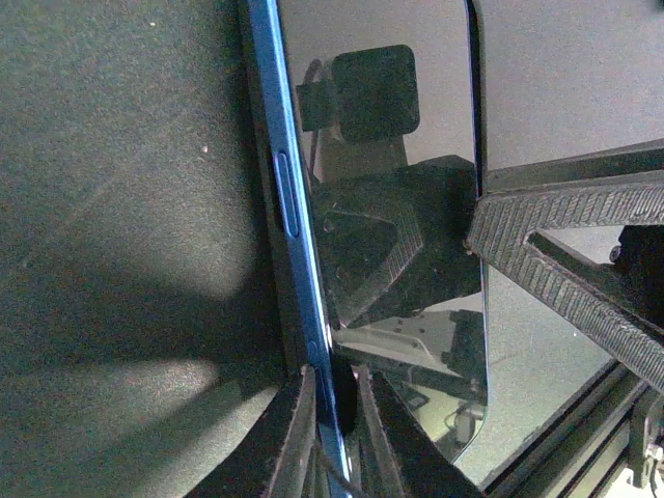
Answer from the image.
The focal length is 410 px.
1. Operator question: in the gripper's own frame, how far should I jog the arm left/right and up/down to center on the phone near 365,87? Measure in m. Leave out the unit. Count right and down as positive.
[0.007, -0.065]
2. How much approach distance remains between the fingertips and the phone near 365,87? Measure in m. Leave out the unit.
0.030
